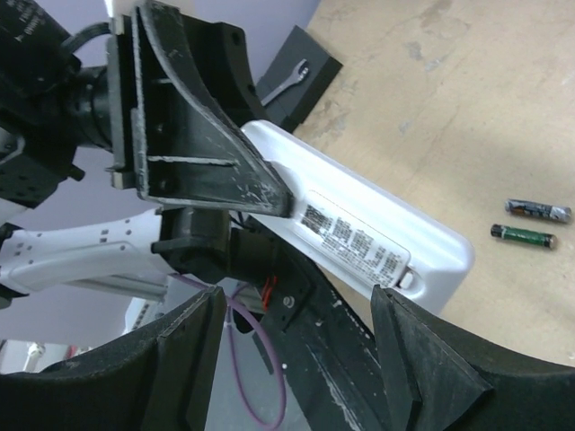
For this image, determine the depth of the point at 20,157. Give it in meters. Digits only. 0.271
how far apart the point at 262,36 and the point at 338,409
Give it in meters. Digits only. 0.577
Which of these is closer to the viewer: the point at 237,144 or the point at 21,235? point at 237,144
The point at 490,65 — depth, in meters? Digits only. 0.341
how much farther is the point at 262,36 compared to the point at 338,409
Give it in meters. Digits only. 0.305
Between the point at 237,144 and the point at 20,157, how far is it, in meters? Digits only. 0.179
